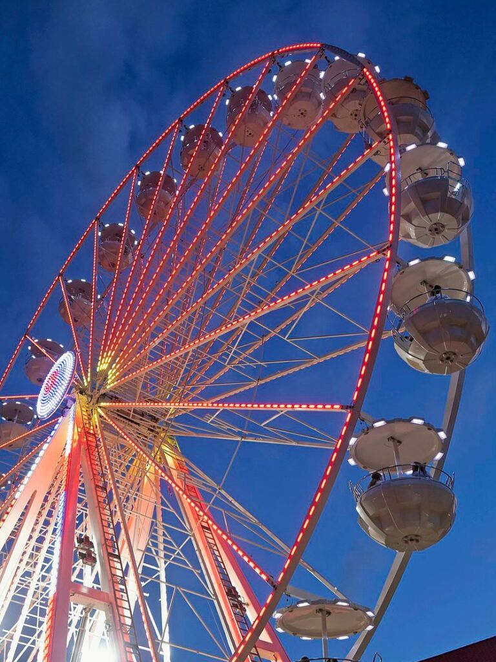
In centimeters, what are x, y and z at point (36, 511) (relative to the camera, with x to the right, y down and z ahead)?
(-357, 304, 1205)

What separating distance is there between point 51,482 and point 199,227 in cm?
558

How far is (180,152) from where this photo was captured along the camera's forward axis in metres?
16.2

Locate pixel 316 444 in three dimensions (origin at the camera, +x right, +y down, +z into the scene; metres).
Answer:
(1.03, 1.71, 10.75)

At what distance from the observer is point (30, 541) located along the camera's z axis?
40.7 ft

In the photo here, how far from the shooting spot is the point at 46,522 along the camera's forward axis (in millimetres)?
15883

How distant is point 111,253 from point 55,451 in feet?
19.0

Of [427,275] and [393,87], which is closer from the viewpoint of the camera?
[427,275]

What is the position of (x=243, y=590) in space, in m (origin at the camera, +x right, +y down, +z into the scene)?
(-0.07, 4.21, 11.61)

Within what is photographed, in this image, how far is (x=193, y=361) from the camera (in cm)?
1371

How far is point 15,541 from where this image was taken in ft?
37.4

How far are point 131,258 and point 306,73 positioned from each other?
7.24m

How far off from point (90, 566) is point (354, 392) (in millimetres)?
6483

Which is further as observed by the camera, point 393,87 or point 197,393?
point 197,393

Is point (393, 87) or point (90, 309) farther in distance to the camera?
point (90, 309)

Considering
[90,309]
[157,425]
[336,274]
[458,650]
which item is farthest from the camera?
[90,309]

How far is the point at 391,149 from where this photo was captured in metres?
9.23

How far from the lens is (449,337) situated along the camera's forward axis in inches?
350

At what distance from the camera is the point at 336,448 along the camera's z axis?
724 centimetres

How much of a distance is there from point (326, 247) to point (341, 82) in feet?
172

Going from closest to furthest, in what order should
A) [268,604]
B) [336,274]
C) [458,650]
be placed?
[268,604] → [336,274] → [458,650]

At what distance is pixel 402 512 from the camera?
8023mm

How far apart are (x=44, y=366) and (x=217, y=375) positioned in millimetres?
8802
